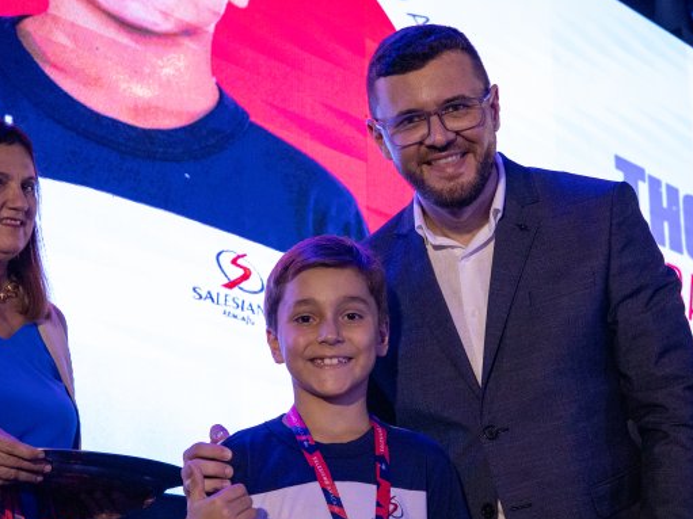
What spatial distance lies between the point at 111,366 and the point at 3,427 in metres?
0.93

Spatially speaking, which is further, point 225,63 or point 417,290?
point 225,63

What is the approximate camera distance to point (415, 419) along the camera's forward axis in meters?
2.14

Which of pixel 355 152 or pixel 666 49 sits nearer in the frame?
pixel 355 152

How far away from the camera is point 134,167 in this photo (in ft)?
10.6

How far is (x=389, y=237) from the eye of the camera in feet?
7.70

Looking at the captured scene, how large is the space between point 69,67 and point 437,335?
1516mm

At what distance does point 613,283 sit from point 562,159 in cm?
281

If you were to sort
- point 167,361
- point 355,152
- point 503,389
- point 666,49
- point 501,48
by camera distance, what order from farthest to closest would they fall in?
point 666,49
point 501,48
point 355,152
point 167,361
point 503,389

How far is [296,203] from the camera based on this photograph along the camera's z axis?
145 inches

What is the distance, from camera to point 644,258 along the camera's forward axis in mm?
2074

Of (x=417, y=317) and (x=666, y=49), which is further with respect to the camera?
(x=666, y=49)

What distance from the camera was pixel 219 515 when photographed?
5.41ft

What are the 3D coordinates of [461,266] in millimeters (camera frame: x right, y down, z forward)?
(214, 13, 2215)

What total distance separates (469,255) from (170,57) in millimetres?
1517

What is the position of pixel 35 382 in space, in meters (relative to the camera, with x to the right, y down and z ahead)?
(-0.57, 0.23, 2.19)

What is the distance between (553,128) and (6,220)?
3019mm

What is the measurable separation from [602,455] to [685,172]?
12.5 ft

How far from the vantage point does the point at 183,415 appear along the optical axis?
3.20m

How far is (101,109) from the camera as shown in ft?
10.5

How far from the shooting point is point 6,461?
183cm

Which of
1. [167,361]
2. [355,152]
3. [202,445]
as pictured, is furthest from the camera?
[355,152]

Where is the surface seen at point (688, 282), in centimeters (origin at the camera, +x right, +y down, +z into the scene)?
(152, 10, 528)
